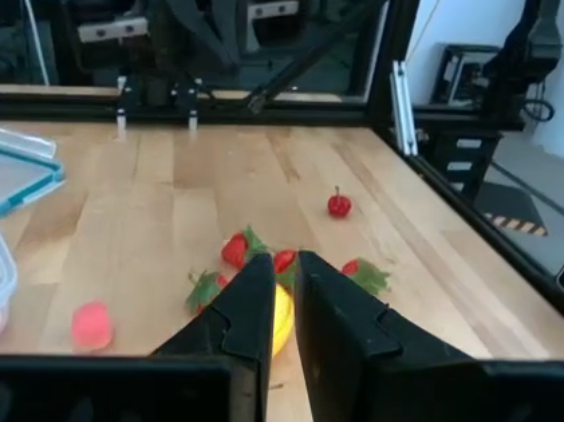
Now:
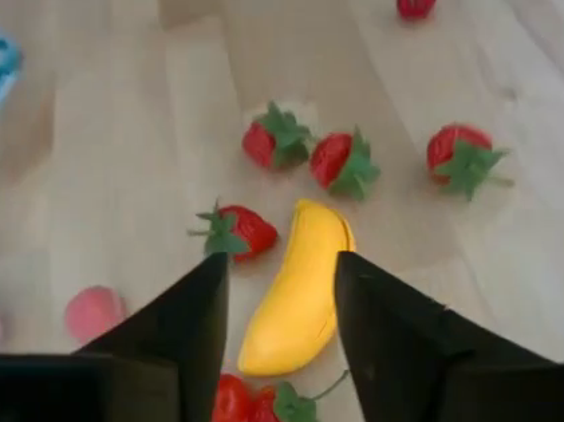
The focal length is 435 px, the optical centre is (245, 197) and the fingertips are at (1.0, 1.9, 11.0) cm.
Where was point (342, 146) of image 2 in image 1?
[291, 256]
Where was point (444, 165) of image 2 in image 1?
[352, 275]
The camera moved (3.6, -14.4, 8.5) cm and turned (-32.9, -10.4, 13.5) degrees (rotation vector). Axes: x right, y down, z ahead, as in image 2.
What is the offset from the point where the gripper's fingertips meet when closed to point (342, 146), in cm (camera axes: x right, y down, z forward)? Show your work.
In image 1: (291, 256)
Lens distortion: small
With the camera's turn undone = (291, 256) rotated by (32.9, 10.4, -13.5) degrees = (366, -35)
Shift in y = -35 − 146 = -181 px
Pixels from centre = -35 − 197 = -232 px
Depth = (focal length × move down − pixels from centre × move ahead) / shift = (435 × (-14.4) − (-232) × 8.5) / (-181) = (-6264 − (-1972)) / (-181) = -4292 / (-181) = 23.7 cm
Right of the camera = (x − centre x) × depth / focal length = (342 − 245) × 23.7 / 435 = 5.3 cm
Down from the camera = (y − centre y) × depth / focal length = (146 − 197) × 23.7 / 435 = -2.8 cm
Offset = (right, down, depth) − fingertips = (5.3, -2.8, 23.7) − (1.0, 1.9, 11.0) = (4.3, -4.7, 12.7) cm
Would closing now pinch that exact spot? no
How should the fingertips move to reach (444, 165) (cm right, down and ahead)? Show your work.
In image 1: (352, 275)
Lens distortion: small
With the camera's turn undone = (352, 275) rotated by (32.9, 10.4, -13.5) degrees = (441, -31)
Shift in y = -31 − 165 = -196 px
Pixels from centre = -31 − 197 = -228 px
Depth = (focal length × move down − pixels from centre × move ahead) / shift = (435 × (-14.4) − (-228) × 8.5) / (-196) = (-6264 − (-1938)) / (-196) = -4326 / (-196) = 22.1 cm
Right of the camera = (x − centre x) × depth / focal length = (444 − 245) × 22.1 / 435 = 10.1 cm
Down from the camera = (y − centre y) × depth / focal length = (165 − 197) × 22.1 / 435 = -1.6 cm
Offset = (right, down, depth) − fingertips = (10.1, -1.6, 22.1) − (1.0, 1.9, 11.0) = (9.1, -3.5, 11.1) cm
Would closing now pinch that exact spot? no
